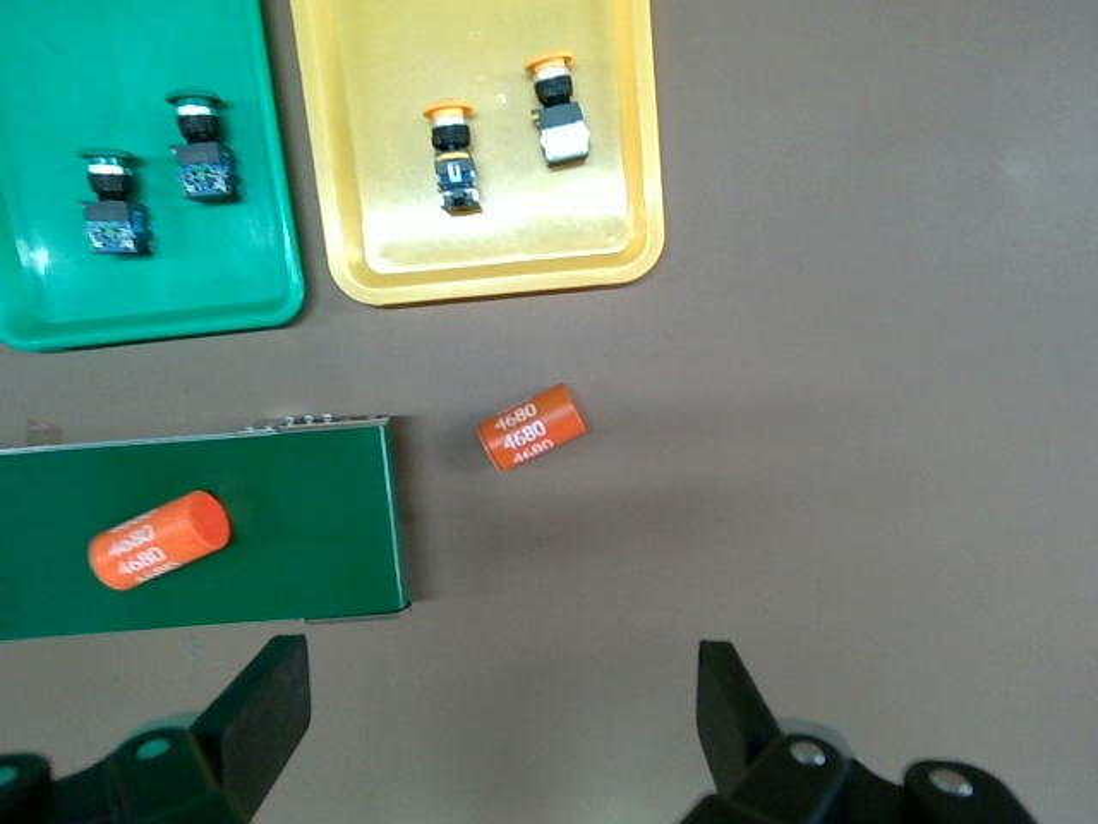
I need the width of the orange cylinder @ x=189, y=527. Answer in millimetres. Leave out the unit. 45
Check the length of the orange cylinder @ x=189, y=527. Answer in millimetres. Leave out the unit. 101
